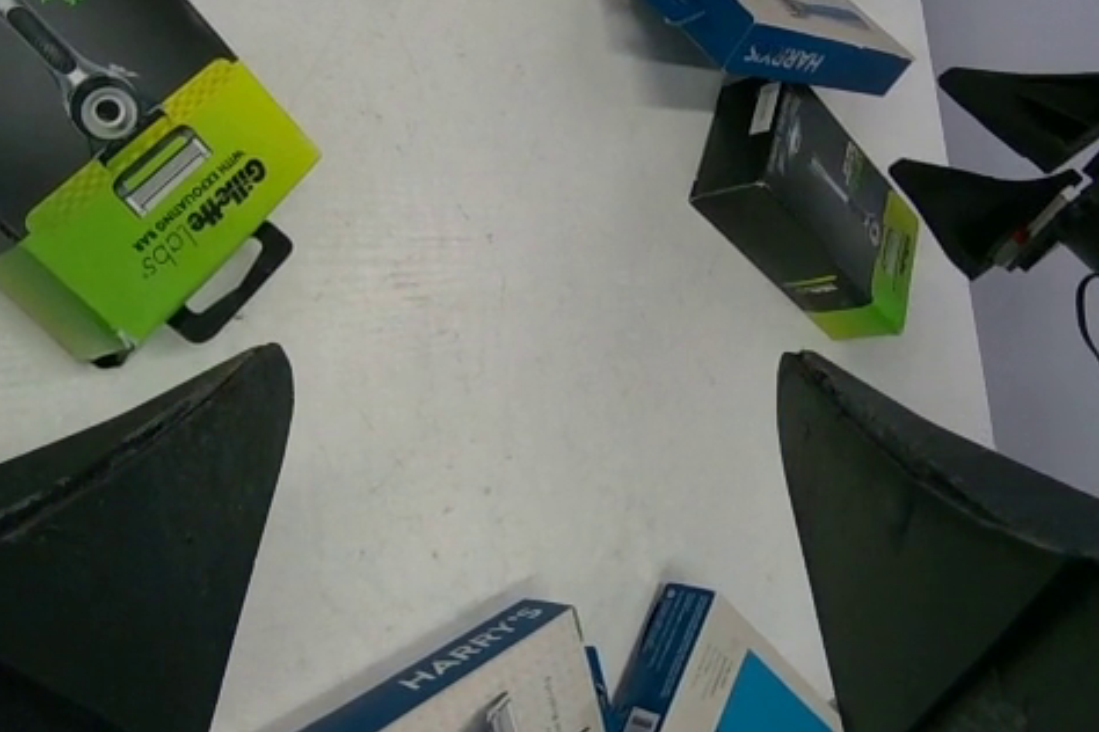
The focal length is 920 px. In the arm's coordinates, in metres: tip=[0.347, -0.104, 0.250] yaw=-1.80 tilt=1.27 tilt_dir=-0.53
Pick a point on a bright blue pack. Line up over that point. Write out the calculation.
Bright blue pack: at (719, 723)
Spot straight below the gripper: (93, 431)
Gap right in the image ≈ 0.307 m
Gap up in the image ≈ -0.132 m
Image right, in the arm's axes = (cos(yaw), sin(yaw)) = (cos(-1.80), sin(-1.80)) = (-0.227, -0.974)
Image up, in the arm's axes = (-sin(yaw), cos(yaw)) = (0.974, -0.227)
Move = gap right * image right + gap up * image up = 0.307 * (-0.227, -0.974) + (-0.132) * (0.974, -0.227) = (-0.198, -0.269) m
Goal = tip + move = (0.347, -0.104) + (-0.198, -0.269) = (0.149, -0.373) m
Length of the move = sqrt((-0.198)^2 + (-0.269)^2) = 0.334 m
Lined up to begin with (within 0.02 m)? 0.334 >= 0.02, so no
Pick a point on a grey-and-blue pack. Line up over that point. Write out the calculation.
Grey-and-blue pack: at (761, 12)
Spot straight below the gripper: (93, 431)
Gap right in the image ≈ 0.282 m
Gap up in the image ≈ 0.237 m
Image right, in the arm's axes = (cos(yaw), sin(yaw)) = (cos(-1.80), sin(-1.80)) = (-0.227, -0.974)
Image up, in the arm's axes = (-sin(yaw), cos(yaw)) = (0.974, -0.227)
Move = gap right * image right + gap up * image up = 0.282 * (-0.227, -0.974) + 0.237 * (0.974, -0.227) = (0.167, -0.328) m
Goal = tip + move = (0.347, -0.104) + (0.167, -0.328) = (0.514, -0.432) m
Length of the move = sqrt(0.167^2 + (-0.328)^2) = 0.368 m
Lined up to begin with (within 0.02 m)? 0.368 >= 0.02, so no
